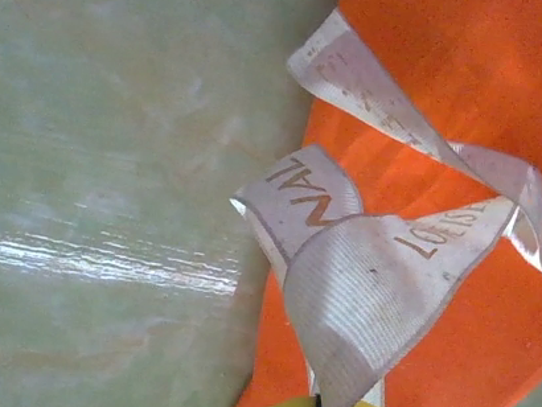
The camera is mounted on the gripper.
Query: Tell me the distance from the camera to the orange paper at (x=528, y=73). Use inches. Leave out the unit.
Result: 7.8
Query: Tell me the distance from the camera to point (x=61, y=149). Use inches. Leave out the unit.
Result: 7.2
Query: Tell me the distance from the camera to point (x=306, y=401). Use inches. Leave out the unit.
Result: 3.4
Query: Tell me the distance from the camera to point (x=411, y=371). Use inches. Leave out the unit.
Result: 10.0
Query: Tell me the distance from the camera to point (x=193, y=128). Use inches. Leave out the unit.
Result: 7.5
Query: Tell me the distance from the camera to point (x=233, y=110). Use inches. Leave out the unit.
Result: 7.6
